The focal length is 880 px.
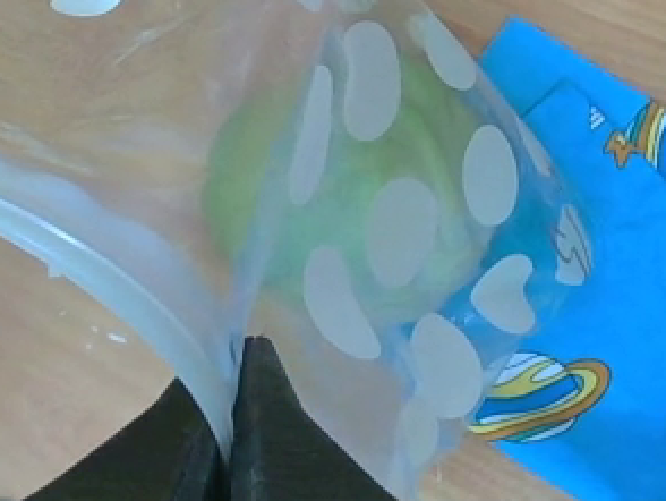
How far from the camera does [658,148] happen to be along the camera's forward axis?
1.106 feet

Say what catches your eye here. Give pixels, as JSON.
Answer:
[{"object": "green cabbage", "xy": [340, 168]}, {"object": "zip-top bag", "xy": [238, 91]}, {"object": "pale zipper strip", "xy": [12, 216]}]

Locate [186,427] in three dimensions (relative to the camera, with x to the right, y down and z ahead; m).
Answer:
(-0.017, 0.020, 0.101)

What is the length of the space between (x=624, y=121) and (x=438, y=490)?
15.9 centimetres

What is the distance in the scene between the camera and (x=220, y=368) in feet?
0.392

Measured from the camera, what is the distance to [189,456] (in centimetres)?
9.2

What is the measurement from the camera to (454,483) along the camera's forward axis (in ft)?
1.142

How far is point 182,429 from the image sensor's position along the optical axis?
100 mm

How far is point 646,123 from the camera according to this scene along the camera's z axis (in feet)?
1.111

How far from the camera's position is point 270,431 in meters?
0.099

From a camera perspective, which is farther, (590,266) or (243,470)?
(590,266)

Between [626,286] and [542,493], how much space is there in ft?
0.279

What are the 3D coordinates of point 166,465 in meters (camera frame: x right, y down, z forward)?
(-0.017, 0.022, 0.089)

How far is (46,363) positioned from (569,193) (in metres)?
0.226

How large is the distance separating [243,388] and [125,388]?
265 millimetres

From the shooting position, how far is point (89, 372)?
0.370 m
